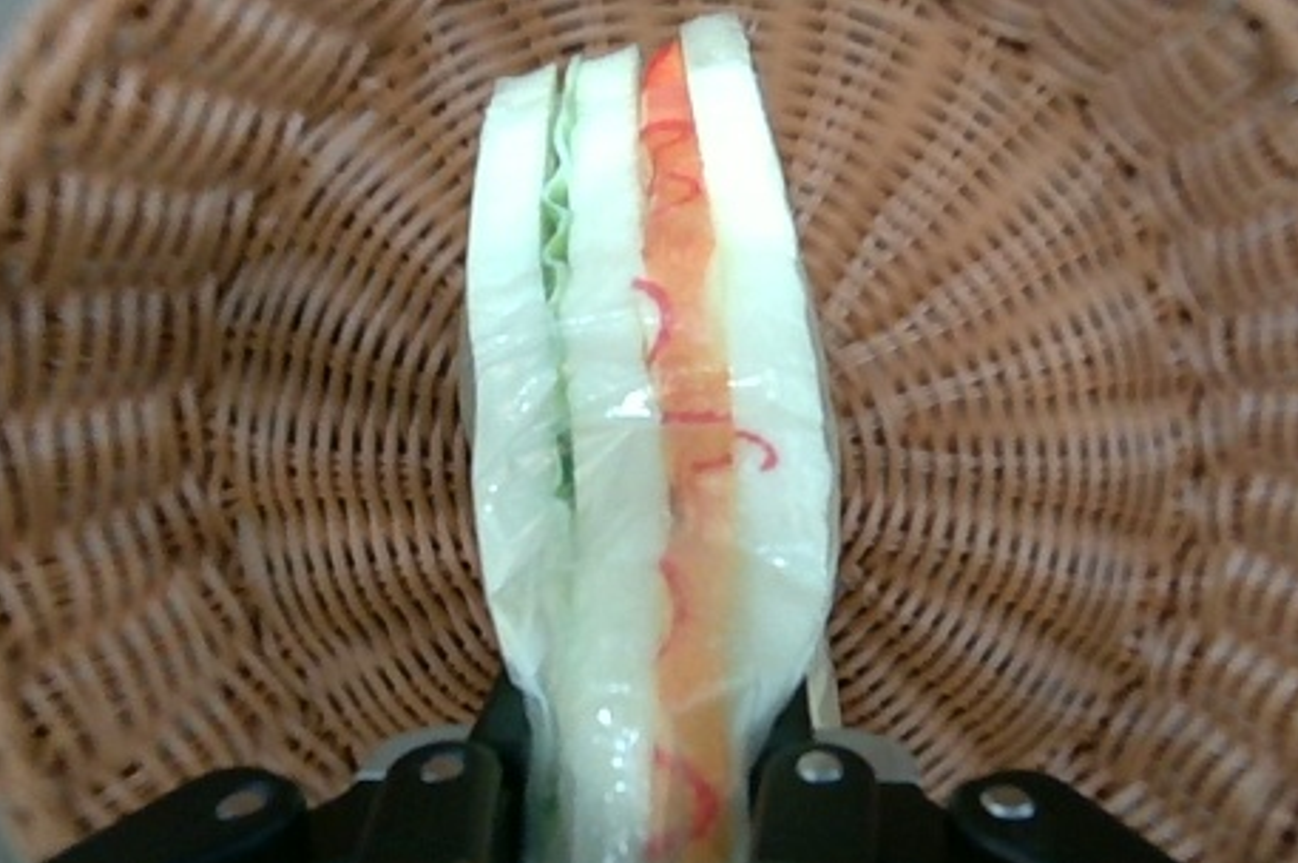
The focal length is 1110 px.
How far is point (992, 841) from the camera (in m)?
0.104
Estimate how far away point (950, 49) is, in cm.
23.1
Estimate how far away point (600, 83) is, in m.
0.164
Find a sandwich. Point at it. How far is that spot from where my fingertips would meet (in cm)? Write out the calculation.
Where the fingertips would meet: pixel (664, 682), depth ≈ 16.3 cm
Sandwich: pixel (654, 486), depth ≈ 14.2 cm
Ahead = object depth − fingertip depth = 14.2 − 16.3 = -2.1 cm
Right of the fingertips ≈ 0.0 cm
Down from the fingertips ≈ -3.2 cm
Total distance = √(ahead² + right² + down²) = √((-2.1)² + 0.0² + (-3.2)²) = 3.8 cm
